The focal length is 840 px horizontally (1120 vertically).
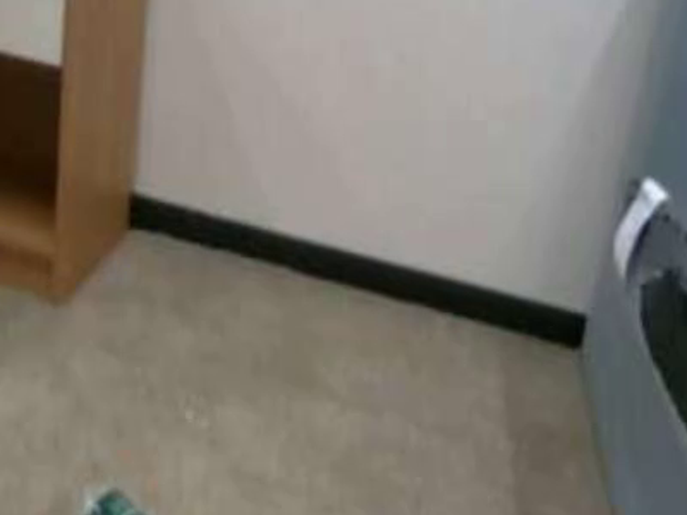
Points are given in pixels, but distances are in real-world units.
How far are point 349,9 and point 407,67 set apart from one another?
0.12 m

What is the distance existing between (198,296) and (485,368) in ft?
1.54

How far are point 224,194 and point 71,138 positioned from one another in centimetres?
36.0

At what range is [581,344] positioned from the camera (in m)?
1.48

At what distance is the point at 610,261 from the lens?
1296 mm

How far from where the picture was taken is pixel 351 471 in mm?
1051

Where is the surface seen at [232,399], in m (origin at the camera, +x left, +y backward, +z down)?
(0.153, -1.127, 0.145)

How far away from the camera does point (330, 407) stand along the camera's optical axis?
3.830ft

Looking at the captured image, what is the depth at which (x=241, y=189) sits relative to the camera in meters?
1.50

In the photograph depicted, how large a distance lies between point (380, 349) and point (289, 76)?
1.289 feet

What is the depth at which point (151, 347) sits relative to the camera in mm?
1188

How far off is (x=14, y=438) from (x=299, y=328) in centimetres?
50.9

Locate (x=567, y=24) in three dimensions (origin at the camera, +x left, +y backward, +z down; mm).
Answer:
(-349, -1387, -275)

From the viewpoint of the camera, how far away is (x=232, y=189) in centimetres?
149.9

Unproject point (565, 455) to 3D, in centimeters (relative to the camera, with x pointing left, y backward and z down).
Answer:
(-30.4, -119.5, 20.8)

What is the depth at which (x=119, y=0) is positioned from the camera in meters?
1.31

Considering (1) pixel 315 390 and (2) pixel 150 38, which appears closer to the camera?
(1) pixel 315 390

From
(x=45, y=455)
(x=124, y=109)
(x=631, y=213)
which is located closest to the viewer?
(x=45, y=455)

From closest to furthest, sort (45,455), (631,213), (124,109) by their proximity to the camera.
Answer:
(45,455) → (631,213) → (124,109)

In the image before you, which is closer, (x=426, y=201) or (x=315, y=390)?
(x=315, y=390)

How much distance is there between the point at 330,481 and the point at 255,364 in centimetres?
23.8

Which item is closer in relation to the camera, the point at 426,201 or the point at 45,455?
the point at 45,455

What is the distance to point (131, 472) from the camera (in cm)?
94.7
